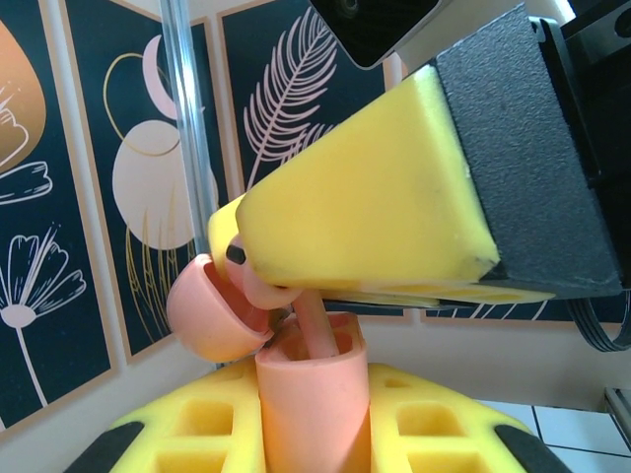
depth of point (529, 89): 67 mm
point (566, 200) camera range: 66 mm
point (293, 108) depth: 743 mm
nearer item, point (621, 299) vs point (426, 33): Point (426, 33)
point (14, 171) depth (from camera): 513 mm
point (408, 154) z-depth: 57 mm
